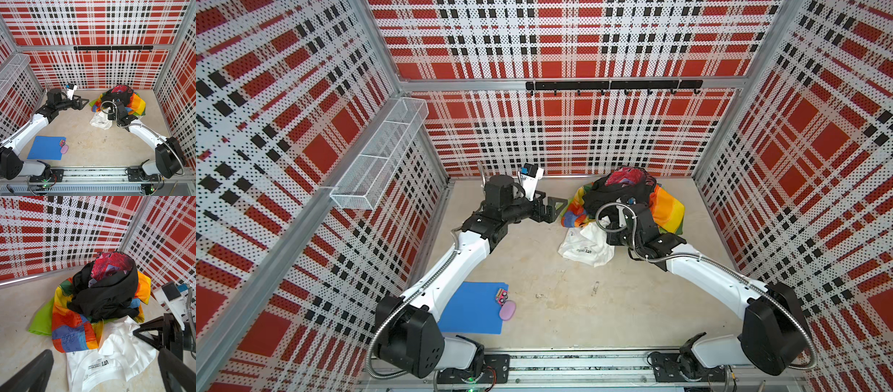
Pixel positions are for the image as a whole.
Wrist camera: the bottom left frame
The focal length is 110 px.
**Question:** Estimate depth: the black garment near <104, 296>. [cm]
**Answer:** 30

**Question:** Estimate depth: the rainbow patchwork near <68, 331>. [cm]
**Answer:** 29

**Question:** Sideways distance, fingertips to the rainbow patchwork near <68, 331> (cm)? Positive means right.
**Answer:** -9

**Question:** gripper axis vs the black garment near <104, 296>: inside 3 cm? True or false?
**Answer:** false

